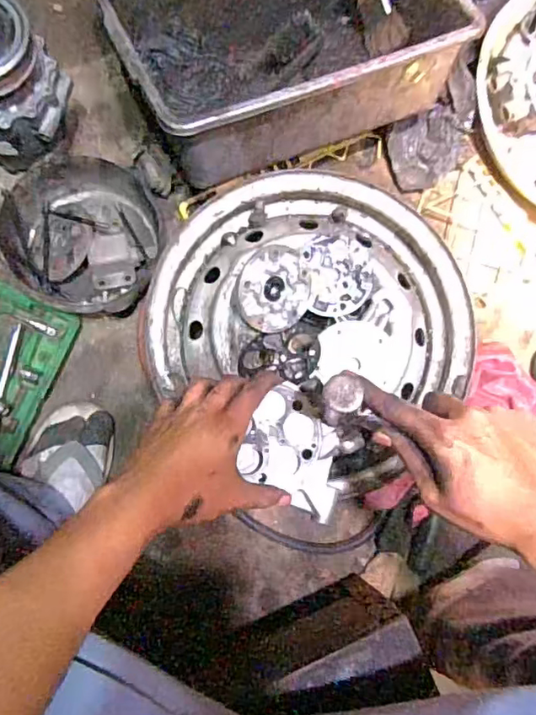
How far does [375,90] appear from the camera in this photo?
2.201 ft

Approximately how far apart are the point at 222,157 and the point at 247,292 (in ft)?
0.628

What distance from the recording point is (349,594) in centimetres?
63.1

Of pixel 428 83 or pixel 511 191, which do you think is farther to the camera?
pixel 511 191

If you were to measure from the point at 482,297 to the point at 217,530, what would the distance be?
1.574 ft

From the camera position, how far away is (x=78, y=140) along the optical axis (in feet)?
2.516

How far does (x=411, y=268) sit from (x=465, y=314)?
85 mm

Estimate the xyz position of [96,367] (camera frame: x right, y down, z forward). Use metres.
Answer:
(-0.219, 0.013, 0.707)

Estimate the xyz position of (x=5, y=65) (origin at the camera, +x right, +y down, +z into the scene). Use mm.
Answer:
(-271, -301, 575)

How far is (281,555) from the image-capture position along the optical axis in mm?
700

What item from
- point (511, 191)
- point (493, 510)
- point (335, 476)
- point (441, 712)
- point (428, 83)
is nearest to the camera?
point (493, 510)

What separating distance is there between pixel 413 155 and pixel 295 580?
599mm

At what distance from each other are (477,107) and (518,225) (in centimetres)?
17.0

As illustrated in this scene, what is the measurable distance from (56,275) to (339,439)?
1.399ft

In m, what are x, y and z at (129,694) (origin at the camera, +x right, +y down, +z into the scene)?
(-0.092, 0.223, 0.362)

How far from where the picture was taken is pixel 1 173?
0.742 meters

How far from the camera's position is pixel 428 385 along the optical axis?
25.35 inches

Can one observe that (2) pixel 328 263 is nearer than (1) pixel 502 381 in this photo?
Yes

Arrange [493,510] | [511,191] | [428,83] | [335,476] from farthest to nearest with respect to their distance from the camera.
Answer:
[511,191]
[428,83]
[335,476]
[493,510]

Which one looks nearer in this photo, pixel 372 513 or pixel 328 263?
pixel 328 263

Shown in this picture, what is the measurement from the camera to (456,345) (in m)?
0.631

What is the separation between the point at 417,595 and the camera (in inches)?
27.62

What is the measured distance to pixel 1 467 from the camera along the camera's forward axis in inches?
25.68
